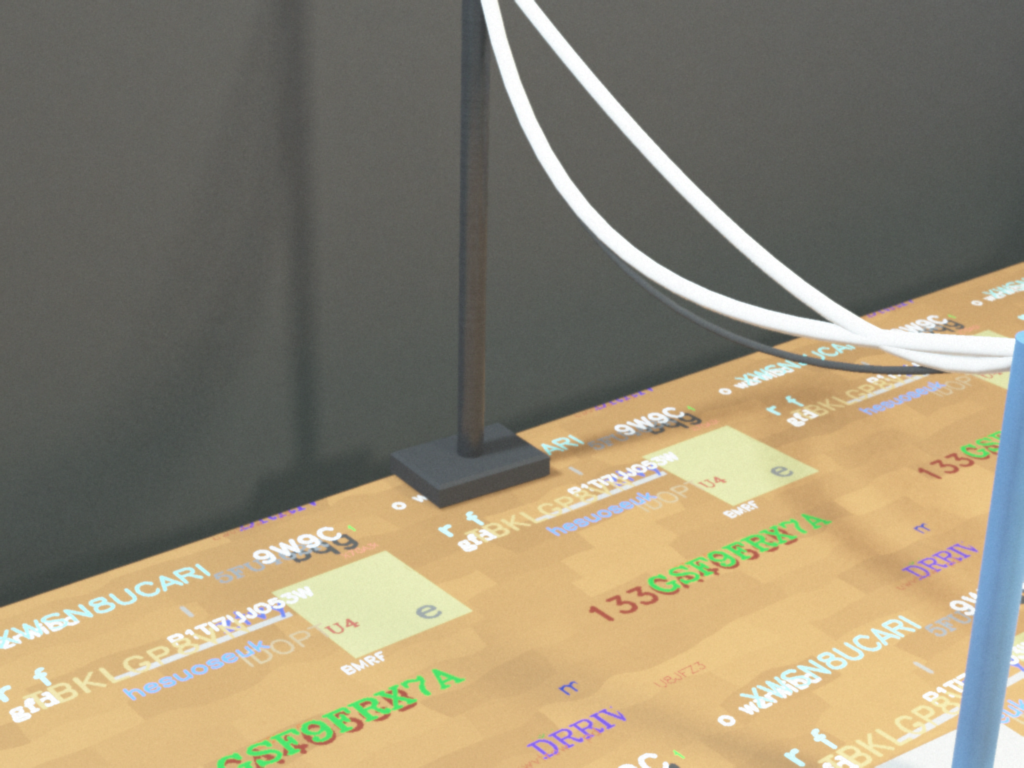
Input: how far away is point [1017, 741] from the camera in this shot
a: 30.7 inches
b: 14.1 inches
c: 66.8 inches
Output: a
Input: Which sits further from the lens, point [365, 145] or point [918, 762]?
a: point [365, 145]
b: point [918, 762]
Output: a
Input: Which object, point [946, 528] or point [753, 257], has more distance to the camera?
a: point [753, 257]
b: point [946, 528]
Output: b
Input: Camera-to-point [327, 47] range?
a: 77.6 inches
b: 40.8 inches
Output: b
Input: I'd like the distance from the camera to point [192, 33].
a: 76.6 inches
b: 38.5 inches
c: 19.3 inches
d: 152.6 inches
Output: b
Input: How far from point [365, 145] is point [1017, 741]?
a: 33.4 inches
b: 20.4 inches
Output: b
Input: How far apart are point [192, 33] and point [753, 257] in real space, point to point?
a: 3.5 inches
b: 29.6 inches
c: 7.1 inches
d: 14.5 inches
Output: d
